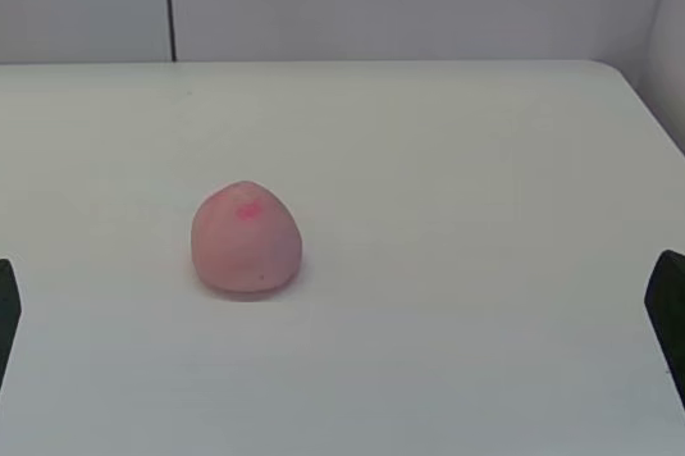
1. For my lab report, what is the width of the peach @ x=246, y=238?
56 mm
